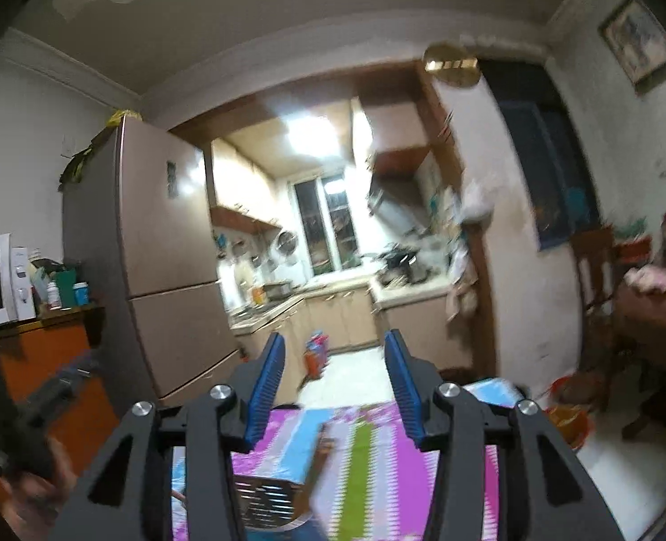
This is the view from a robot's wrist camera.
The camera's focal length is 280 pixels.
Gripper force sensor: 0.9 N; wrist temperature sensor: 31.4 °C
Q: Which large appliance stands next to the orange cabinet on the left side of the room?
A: A tall refrigerator stands next to the orange cabinet.
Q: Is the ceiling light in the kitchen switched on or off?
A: Switched on
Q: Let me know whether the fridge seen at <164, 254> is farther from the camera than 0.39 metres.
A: yes
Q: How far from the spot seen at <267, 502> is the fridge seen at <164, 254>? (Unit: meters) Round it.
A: 0.9 metres
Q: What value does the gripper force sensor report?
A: 0.9 N
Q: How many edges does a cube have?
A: A cube has twelve edges.
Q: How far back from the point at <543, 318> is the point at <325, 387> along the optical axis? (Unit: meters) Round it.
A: 1.1 metres
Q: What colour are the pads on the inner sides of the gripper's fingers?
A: The pads on the inner sides of the gripper's fingers are blue.
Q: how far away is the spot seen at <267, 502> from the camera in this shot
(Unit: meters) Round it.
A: 0.2 metres
